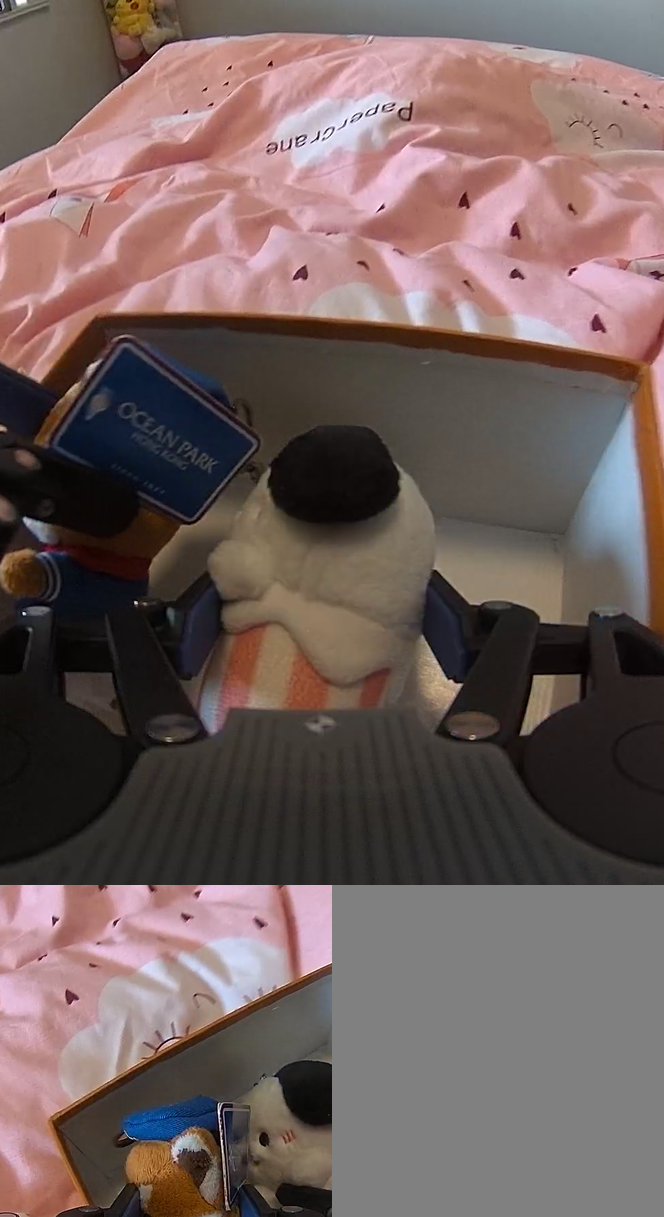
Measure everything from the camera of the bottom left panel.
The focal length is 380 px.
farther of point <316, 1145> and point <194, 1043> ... Point <194, 1043>
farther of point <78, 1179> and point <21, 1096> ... Point <21, 1096>
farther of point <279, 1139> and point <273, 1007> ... Point <273, 1007>
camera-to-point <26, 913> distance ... 40.6 cm
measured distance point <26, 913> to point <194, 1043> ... 31.4 cm
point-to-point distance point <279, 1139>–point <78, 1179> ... 9.9 cm
